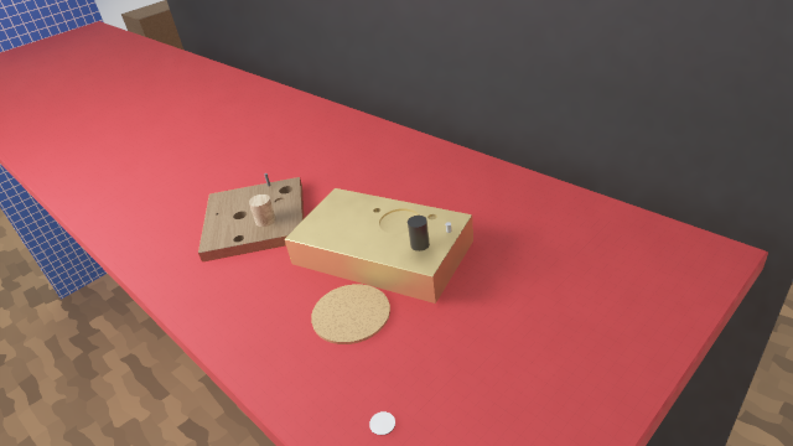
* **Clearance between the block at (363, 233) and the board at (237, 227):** 9 mm
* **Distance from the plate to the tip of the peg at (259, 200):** 34 mm
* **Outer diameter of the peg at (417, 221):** 22 mm
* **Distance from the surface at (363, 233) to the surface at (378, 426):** 243 mm
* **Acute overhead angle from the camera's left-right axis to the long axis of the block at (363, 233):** 27°
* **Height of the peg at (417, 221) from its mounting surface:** 35 mm
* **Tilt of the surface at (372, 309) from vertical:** 90°
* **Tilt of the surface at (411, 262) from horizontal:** 0°
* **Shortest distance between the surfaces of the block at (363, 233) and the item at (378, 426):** 147 mm
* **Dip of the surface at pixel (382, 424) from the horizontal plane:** 0°
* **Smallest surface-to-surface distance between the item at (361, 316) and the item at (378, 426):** 92 mm
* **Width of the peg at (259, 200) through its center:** 28 mm
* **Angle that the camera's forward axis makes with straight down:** 53°
